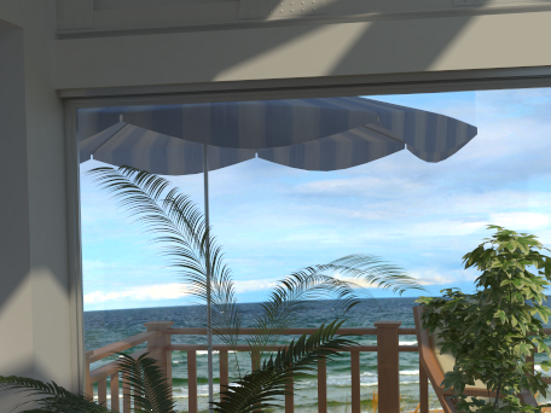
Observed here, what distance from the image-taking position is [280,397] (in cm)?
439

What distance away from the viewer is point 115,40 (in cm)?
440

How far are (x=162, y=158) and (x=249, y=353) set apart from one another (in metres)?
0.89

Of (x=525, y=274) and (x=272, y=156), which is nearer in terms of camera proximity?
(x=525, y=274)

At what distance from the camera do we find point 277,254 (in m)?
4.40

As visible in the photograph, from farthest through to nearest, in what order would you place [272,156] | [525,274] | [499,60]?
1. [272,156]
2. [499,60]
3. [525,274]

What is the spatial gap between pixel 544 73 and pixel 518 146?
0.30 meters

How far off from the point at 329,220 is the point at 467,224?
547 mm

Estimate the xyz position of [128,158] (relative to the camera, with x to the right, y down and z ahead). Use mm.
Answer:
(-619, -200, 4512)

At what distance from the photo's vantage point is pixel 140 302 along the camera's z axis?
4501mm

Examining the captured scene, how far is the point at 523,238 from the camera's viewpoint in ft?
11.1

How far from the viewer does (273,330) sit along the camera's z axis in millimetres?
4400

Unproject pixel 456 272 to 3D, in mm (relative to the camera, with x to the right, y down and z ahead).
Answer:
(717, 263, 4272)

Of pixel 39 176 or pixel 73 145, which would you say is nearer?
pixel 39 176

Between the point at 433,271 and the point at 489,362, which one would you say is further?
the point at 433,271

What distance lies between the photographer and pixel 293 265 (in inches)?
173

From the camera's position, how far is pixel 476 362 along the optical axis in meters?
3.41

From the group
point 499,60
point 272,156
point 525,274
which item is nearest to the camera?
point 525,274

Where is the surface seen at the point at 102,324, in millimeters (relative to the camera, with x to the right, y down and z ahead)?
(-740, 503, 4530)

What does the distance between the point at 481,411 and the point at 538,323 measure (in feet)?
1.15

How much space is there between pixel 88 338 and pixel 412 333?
137 cm

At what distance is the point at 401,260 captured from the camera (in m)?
4.31

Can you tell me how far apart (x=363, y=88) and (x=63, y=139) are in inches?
50.2
